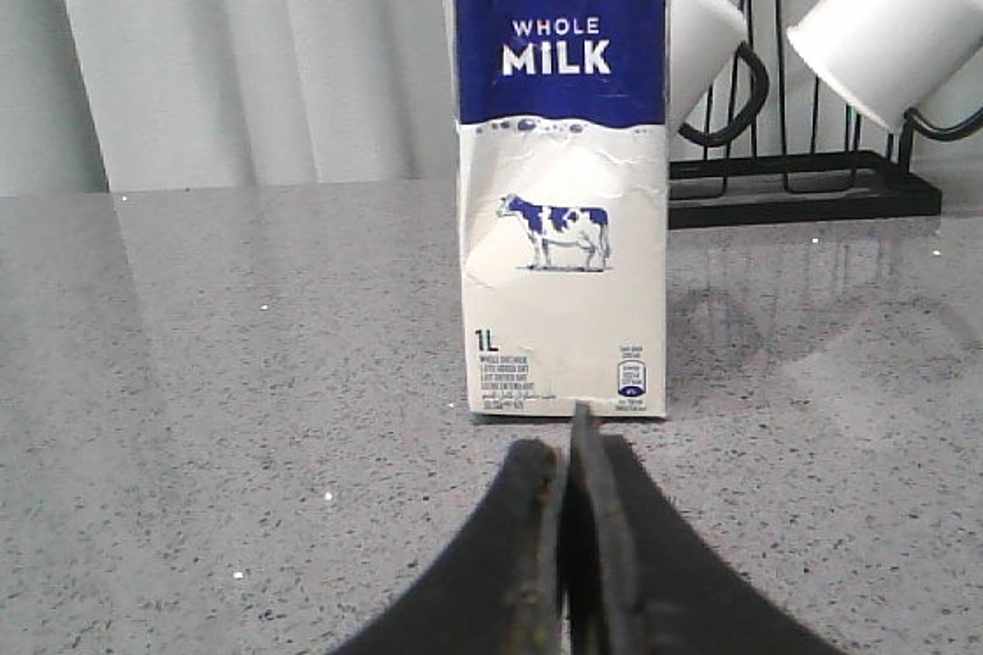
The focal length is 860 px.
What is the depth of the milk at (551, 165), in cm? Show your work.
Physical span ≈ 6.8 cm
Opposite edges: (460, 165), (666, 165)
Span in pixels = 666 - 460 = 206 px
Distance from the camera = focal length × physical span / span in pixels = 860 × 6.8 / 206 = 28.4 cm
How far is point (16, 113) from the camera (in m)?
0.70
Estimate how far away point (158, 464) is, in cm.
31.5
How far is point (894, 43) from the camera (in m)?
0.48
